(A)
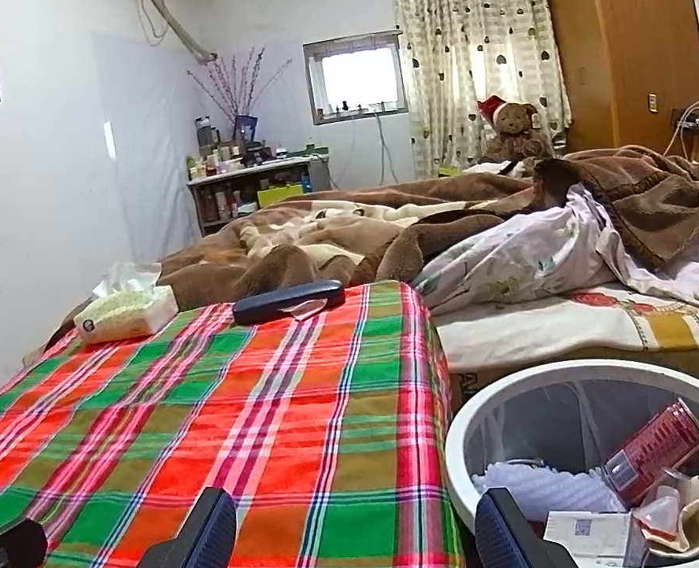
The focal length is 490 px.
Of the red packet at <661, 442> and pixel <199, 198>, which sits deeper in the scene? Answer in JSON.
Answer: {"result": "pixel <199, 198>"}
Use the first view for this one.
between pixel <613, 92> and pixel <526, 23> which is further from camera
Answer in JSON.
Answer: {"result": "pixel <526, 23>"}
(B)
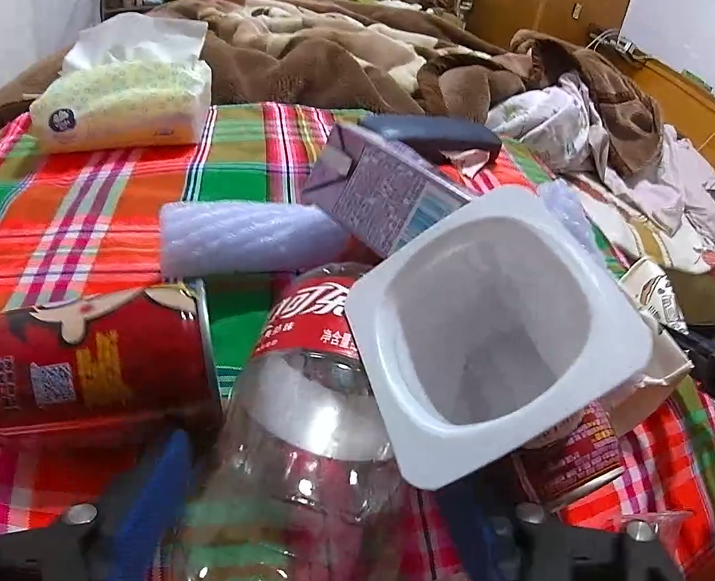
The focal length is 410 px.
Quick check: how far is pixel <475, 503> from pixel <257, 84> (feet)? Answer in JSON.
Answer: {"result_ft": 1.5}
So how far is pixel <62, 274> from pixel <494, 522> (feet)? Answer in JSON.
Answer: {"result_ft": 0.7}
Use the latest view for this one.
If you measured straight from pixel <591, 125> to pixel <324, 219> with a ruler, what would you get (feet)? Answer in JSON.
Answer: {"result_ft": 2.9}
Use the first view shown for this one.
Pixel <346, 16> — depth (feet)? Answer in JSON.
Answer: {"result_ft": 8.6}
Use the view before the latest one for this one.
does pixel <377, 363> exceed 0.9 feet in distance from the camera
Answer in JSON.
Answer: {"result": true}
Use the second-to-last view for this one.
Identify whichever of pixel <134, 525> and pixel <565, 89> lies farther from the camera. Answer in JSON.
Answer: {"result": "pixel <565, 89>"}
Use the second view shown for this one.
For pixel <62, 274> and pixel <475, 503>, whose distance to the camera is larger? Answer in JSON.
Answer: {"result": "pixel <62, 274>"}
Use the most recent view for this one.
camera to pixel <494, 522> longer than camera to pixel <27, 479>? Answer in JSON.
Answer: {"result": false}
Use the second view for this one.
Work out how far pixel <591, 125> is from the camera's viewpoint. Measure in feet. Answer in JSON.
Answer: {"result_ft": 2.5}
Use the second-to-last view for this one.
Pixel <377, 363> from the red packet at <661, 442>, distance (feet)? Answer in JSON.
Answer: {"result_ft": 0.9}
